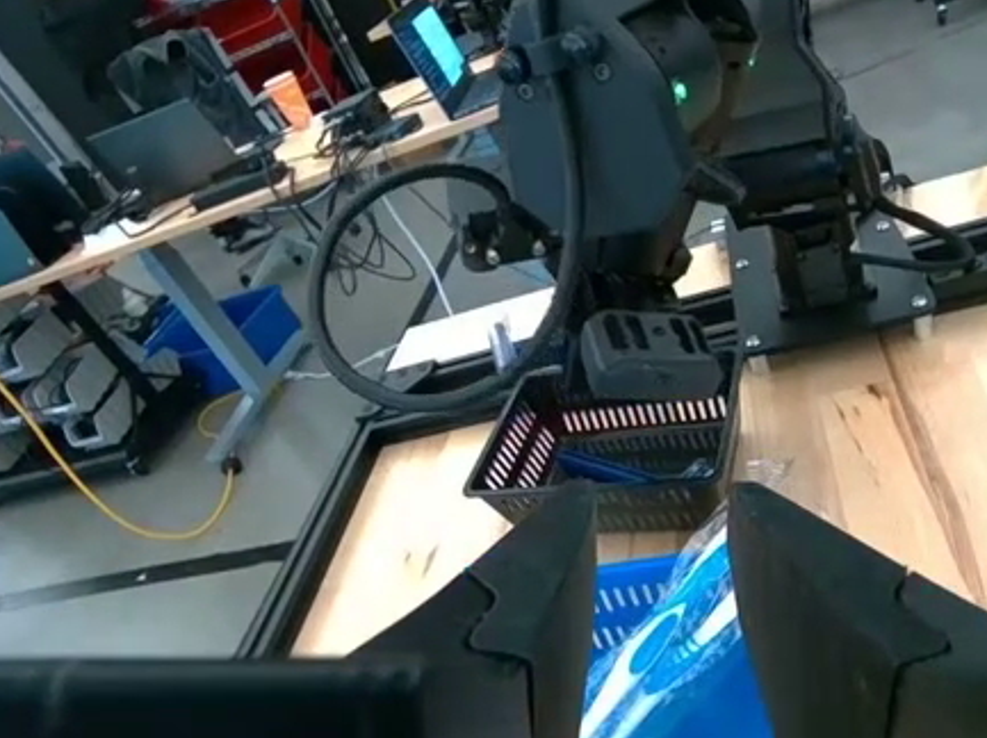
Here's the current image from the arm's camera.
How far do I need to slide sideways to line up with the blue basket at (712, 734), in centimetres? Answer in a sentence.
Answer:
Taken left-right from the claw, the blue basket at (712, 734) is located 3.9 centimetres to the right.
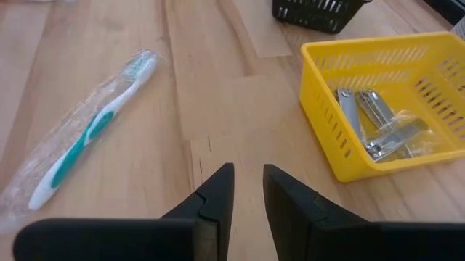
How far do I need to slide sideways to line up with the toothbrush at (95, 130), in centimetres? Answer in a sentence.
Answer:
Taken left-right from the claw, the toothbrush at (95, 130) is located 12.0 centimetres to the left.
